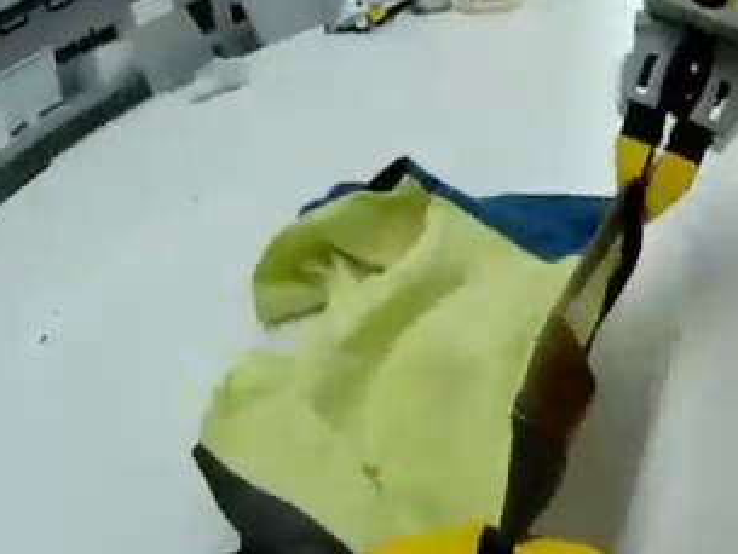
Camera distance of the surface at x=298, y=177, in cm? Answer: Around 53.3 centimetres.
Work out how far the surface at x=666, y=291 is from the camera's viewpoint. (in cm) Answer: Around 29.7 centimetres.
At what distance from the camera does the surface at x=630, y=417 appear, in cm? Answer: Around 23.4 centimetres.
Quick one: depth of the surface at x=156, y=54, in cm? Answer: Around 194.0 centimetres.
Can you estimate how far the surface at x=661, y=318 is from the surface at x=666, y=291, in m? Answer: Around 0.027 metres.
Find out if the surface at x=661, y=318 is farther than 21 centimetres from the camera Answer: Yes.
